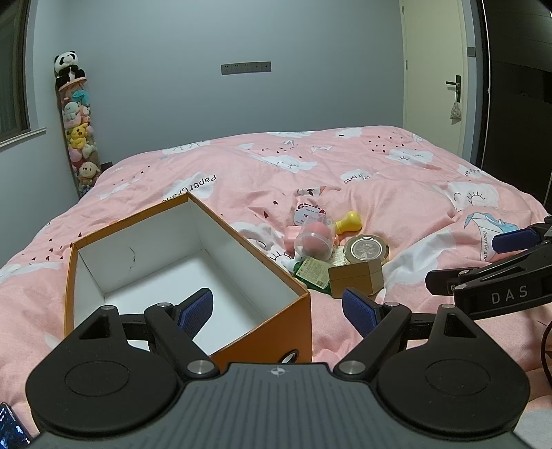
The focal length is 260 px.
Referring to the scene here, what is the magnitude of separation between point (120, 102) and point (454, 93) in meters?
2.83

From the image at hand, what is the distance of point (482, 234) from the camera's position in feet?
0.92

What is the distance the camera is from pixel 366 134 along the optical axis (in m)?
1.15

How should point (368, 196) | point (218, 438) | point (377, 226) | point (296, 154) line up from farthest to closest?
1. point (296, 154)
2. point (368, 196)
3. point (377, 226)
4. point (218, 438)

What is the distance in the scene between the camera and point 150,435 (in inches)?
1.36

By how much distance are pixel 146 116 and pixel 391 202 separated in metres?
2.05

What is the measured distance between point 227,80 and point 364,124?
139.2cm

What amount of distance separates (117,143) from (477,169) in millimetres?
2446

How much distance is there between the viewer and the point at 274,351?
0.20 m

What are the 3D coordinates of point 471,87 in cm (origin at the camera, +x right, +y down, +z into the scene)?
(160.3, -117.0, 142.0)

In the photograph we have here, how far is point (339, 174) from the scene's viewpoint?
0.80m

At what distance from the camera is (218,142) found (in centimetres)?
126.4

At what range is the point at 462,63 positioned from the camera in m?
1.39

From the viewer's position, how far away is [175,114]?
72.91 inches

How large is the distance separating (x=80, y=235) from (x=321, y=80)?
2.23 meters

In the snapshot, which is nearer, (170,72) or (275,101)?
(170,72)

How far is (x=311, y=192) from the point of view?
60.3cm

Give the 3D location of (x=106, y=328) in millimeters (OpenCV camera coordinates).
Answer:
(-64, 36, 76)

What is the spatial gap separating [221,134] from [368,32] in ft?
5.83

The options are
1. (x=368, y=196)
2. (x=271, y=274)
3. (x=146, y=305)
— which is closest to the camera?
(x=271, y=274)

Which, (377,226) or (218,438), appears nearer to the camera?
(218,438)

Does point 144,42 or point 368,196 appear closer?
point 368,196

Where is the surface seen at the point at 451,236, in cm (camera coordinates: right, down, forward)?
(24.4, 0.9, 30.3)
